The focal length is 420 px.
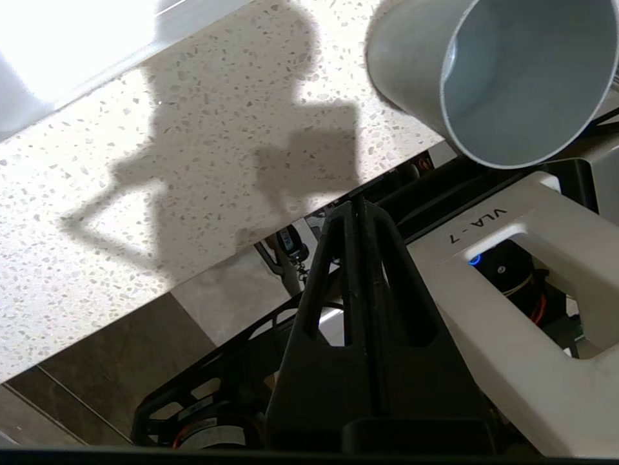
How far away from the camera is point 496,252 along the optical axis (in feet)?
1.501

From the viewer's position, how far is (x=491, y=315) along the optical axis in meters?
0.316

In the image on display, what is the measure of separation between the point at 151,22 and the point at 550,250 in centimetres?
34.9

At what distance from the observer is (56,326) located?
289 millimetres

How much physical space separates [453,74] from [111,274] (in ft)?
0.841

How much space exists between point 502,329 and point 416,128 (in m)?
0.159

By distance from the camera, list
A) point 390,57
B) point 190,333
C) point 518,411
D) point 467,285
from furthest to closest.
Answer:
point 190,333 > point 467,285 > point 518,411 > point 390,57

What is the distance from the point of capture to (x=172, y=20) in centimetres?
24.9

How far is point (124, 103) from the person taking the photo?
0.241m

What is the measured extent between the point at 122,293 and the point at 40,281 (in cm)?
4.9

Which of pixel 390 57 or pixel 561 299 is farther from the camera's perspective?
pixel 561 299

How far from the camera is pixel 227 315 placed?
1.382 m

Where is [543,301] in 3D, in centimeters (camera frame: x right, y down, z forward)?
(25.7, 7.6, 44.7)

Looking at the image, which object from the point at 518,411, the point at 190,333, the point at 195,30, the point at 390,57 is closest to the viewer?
the point at 390,57

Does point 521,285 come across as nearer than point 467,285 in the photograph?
No

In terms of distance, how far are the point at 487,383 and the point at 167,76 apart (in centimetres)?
29.0

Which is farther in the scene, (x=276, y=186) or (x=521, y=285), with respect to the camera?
(x=521, y=285)

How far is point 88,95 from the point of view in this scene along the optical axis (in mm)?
236

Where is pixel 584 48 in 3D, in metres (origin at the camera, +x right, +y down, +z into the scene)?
(0.119, -0.079, 0.177)

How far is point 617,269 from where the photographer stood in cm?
29.6

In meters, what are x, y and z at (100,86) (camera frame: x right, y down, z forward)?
(-0.115, -0.081, 0.235)

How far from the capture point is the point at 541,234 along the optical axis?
0.360 m

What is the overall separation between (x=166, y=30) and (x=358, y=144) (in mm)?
134
